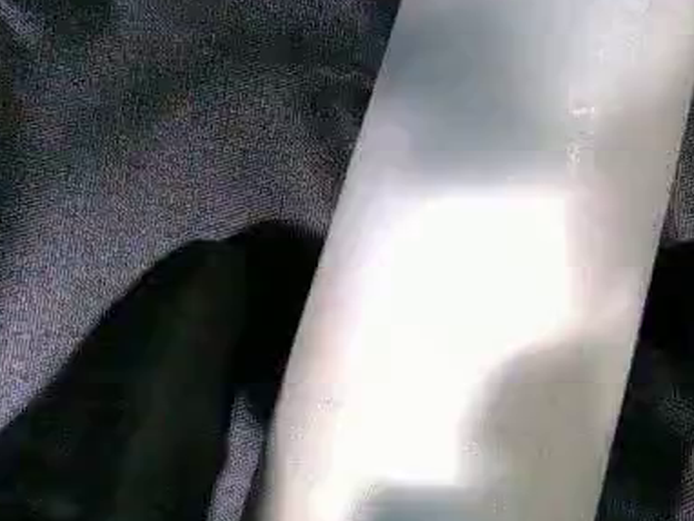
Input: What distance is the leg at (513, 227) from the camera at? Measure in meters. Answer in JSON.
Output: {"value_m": 0.068}
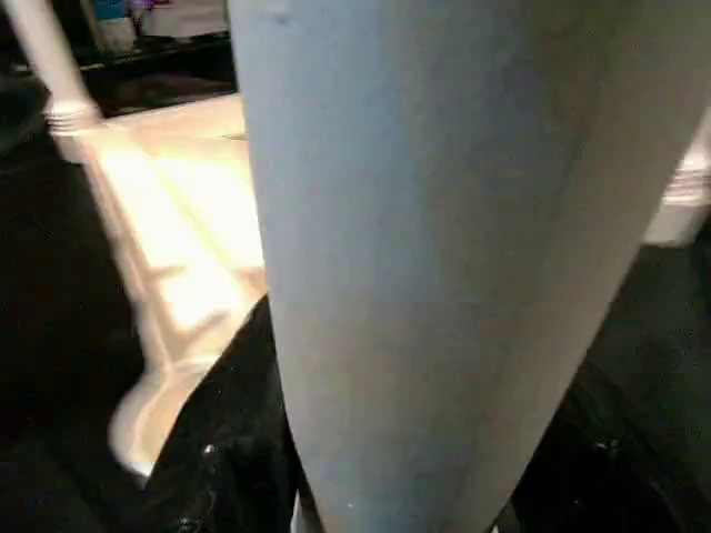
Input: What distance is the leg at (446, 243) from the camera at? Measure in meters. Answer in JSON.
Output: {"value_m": 0.044}
